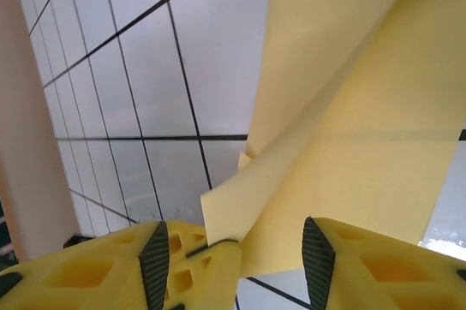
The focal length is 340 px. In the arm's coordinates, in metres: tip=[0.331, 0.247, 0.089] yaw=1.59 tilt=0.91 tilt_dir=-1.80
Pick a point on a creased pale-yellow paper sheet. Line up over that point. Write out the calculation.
Creased pale-yellow paper sheet: pixel (370, 163)
Spot straight below the gripper: (379, 161)
Offset right in the image ≈ -0.003 m
Offset up in the image ≈ -0.002 m
Image right, in the arm's axes = (cos(yaw), sin(yaw)) = (cos(1.59), sin(1.59)) = (-0.019, 1.000)
Image up, in the arm's axes = (-sin(yaw), cos(yaw)) = (-1.000, -0.019)
Move = offset right × image right + offset up × image up = -0.003 × (-0.019, 1.000) + (-0.002) × (-1.000, -0.019) = (0.002, -0.003) m
Goal = tip + move = (0.331, 0.247) + (0.002, -0.003) = (0.333, 0.244) m
Length of the move = √(0.002² + (-0.003)²) = 0.004 m
Already lined up (within 0.02 m)? 0.004 < 0.02, so yes
